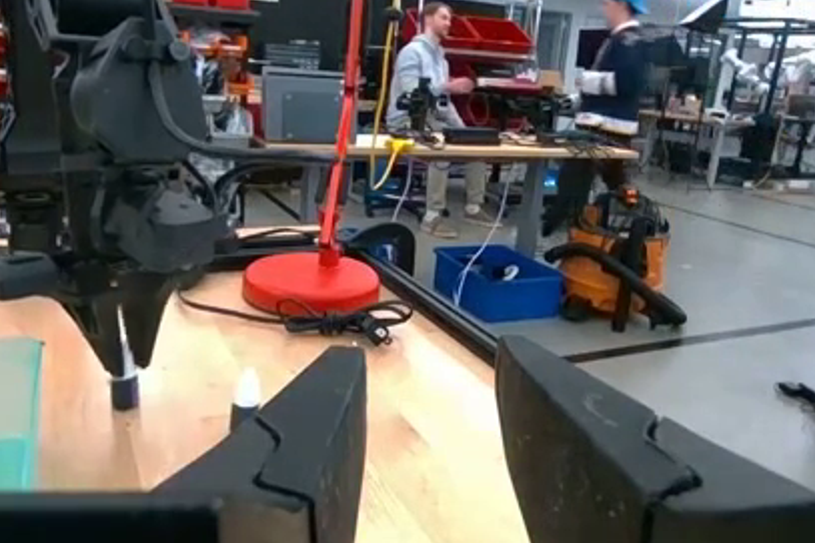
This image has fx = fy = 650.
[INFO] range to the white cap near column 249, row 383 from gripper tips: 34.6 cm
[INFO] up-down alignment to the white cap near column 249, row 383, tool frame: down: 18.1 cm
